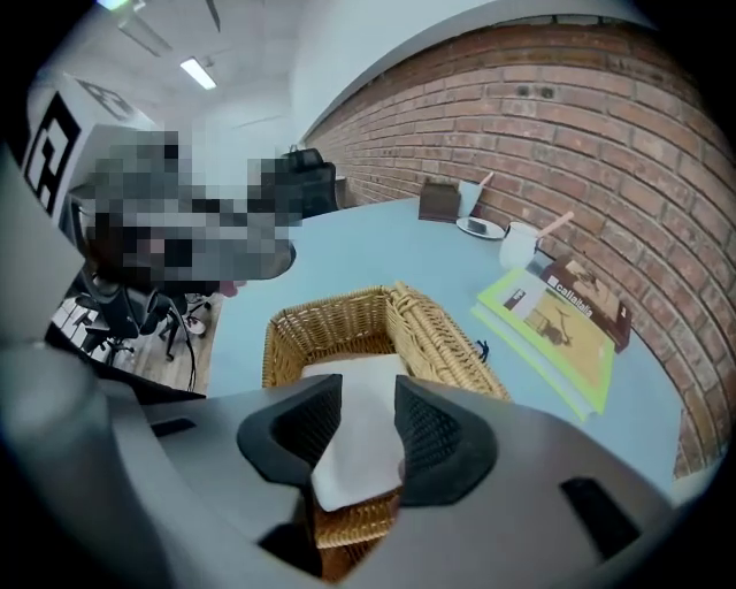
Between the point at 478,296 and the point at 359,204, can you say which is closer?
the point at 478,296

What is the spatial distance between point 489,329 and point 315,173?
1479mm

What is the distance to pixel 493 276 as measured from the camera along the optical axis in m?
0.314

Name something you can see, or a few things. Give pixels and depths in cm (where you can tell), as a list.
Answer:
- wicker holder (328, 328): 18.4 cm
- white tissues (351, 381)

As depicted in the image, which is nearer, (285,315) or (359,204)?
(285,315)

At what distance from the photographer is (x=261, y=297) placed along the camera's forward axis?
0.316 meters

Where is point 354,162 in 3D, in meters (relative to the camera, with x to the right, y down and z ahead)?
(-0.126, -1.150, 1.317)

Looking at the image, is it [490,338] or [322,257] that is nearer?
[490,338]

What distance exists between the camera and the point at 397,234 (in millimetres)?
473

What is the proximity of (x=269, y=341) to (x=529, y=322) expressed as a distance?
32.0 centimetres

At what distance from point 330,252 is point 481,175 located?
0.572m

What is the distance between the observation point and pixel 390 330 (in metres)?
0.195

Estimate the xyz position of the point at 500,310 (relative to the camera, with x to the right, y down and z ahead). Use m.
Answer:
(0.191, 0.024, 0.216)

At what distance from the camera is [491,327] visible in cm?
22.9

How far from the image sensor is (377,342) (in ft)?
0.669

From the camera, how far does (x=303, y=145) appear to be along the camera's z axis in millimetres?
3098

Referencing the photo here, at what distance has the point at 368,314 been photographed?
187 mm

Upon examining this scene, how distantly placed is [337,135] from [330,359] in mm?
2133
